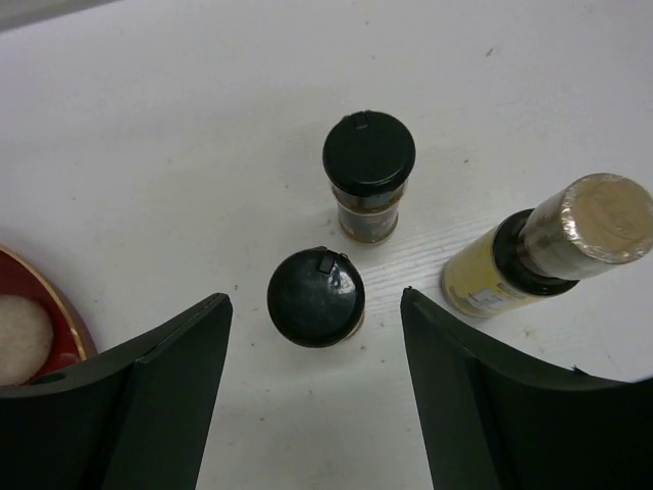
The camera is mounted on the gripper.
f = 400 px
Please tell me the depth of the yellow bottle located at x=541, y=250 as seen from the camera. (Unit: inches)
5.2 in

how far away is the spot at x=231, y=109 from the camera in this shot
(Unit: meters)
0.308 m

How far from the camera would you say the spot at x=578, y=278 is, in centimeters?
13.1 cm

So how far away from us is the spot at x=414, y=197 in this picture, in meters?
0.279 m

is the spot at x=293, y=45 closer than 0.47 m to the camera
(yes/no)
yes

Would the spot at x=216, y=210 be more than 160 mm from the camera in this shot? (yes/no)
yes

